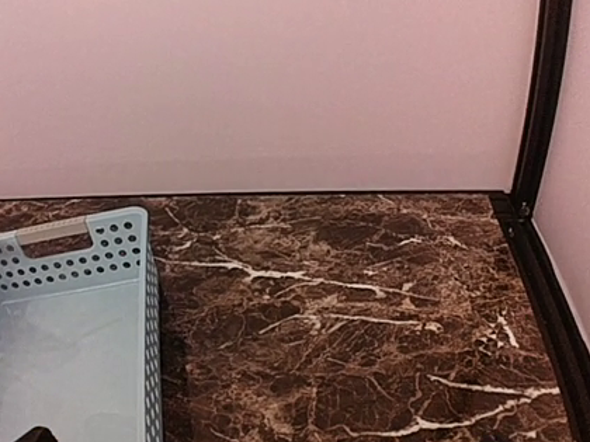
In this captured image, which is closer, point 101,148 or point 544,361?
point 544,361

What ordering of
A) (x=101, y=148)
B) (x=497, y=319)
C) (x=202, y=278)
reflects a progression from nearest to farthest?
(x=497, y=319)
(x=202, y=278)
(x=101, y=148)

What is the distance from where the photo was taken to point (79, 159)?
2.073ft

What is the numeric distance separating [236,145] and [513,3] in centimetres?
38.3

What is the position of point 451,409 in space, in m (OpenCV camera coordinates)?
(0.126, 0.149, 0.351)

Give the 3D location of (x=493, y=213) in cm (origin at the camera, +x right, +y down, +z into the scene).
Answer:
(24.0, -0.8, 54.8)

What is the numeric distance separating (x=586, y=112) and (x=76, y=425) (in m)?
0.578

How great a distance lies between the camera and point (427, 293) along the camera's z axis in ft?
1.492

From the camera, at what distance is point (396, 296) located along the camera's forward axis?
17.99 inches

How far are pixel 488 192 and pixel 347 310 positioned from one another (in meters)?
0.294

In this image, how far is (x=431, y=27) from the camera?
50.3 cm

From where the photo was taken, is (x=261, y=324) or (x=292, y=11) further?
(x=292, y=11)

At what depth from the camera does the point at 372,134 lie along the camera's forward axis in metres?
0.586

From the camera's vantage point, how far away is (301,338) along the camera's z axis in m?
0.422

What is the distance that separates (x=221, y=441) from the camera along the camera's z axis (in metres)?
0.341

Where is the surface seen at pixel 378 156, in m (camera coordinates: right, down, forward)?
(0.107, -0.082, 0.603)

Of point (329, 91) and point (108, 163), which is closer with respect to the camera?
point (329, 91)

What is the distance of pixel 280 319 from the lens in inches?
17.39

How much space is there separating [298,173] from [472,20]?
0.957ft

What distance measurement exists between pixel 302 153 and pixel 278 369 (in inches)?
11.83

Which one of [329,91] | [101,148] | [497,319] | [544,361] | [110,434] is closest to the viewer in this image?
[110,434]

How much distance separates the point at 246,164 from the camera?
2.044 feet

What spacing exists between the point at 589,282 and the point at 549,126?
20.5cm
